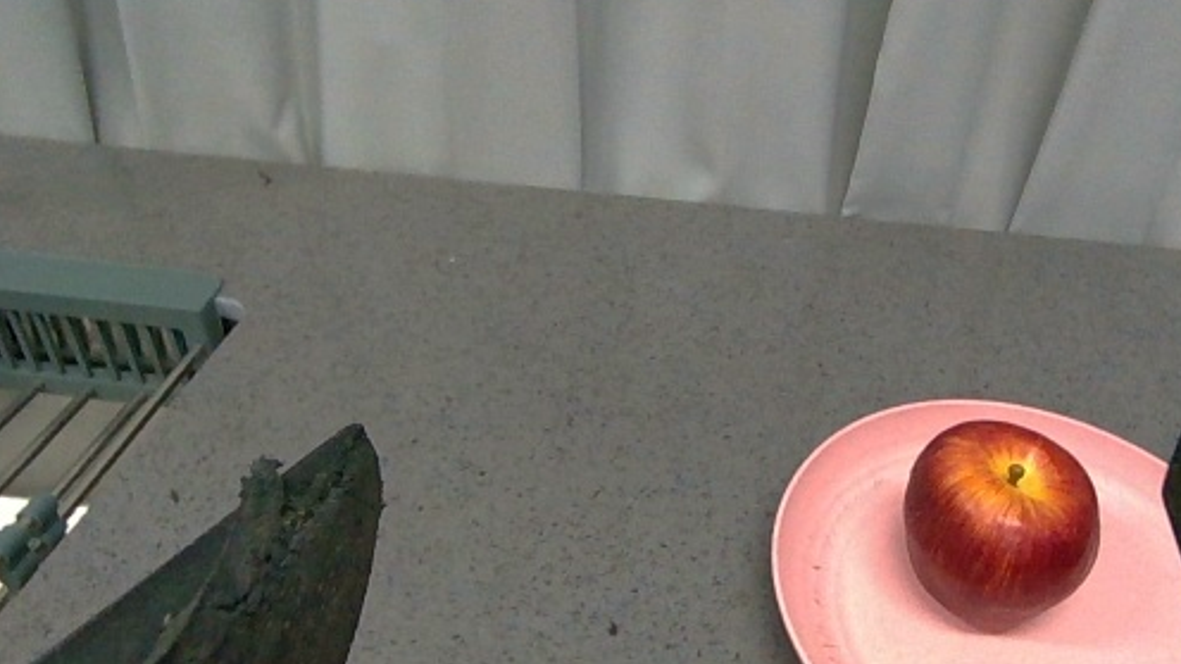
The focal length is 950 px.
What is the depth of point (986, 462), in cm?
39.3
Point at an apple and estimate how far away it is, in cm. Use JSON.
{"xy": [1003, 520], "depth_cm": 37.4}
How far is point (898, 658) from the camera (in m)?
0.396
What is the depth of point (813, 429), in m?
0.522
